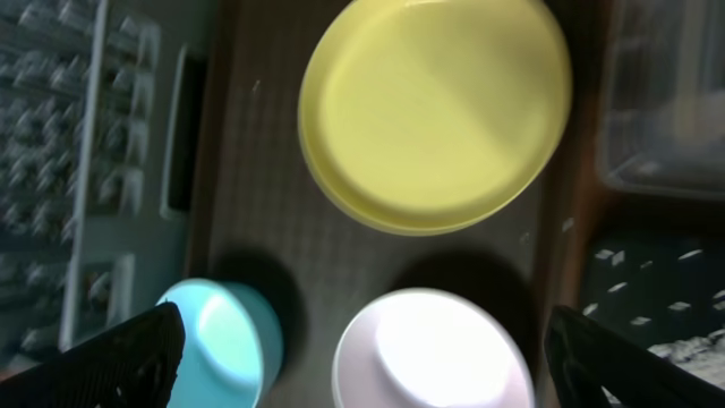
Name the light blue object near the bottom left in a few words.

A cup or small bowl

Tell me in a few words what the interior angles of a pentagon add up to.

540 degrees

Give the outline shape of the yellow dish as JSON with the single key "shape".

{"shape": "round"}

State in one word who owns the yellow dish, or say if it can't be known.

Unknown

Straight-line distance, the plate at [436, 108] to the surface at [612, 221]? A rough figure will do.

5 inches

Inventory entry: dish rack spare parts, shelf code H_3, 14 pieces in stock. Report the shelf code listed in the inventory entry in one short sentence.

The shelf code is H_3.

